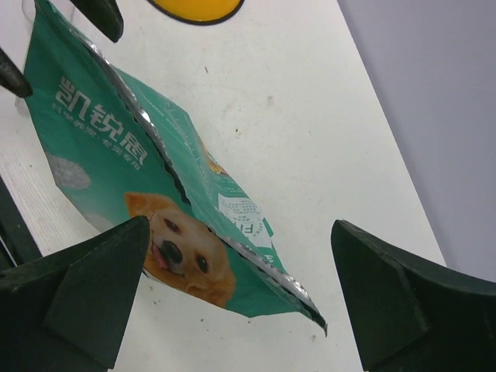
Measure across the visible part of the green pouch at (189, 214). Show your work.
True size ≈ 21.3 cm
Edge pixels: (25, 64), (294, 311)
Size in pixels = √((294 - 25)² + (311 - 64)²) = 365 px
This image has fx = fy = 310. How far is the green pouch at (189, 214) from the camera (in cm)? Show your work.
Distance = focal length · true size / size in pixels = 310 · 21.3 / 365 = 18.1 cm
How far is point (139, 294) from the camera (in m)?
0.463
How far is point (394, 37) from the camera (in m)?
0.604
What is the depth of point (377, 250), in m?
0.100
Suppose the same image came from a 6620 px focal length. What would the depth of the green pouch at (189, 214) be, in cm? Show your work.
Distance = focal length · true size / size in pixels = 6620 · 21.3 / 365 = 386.3 cm
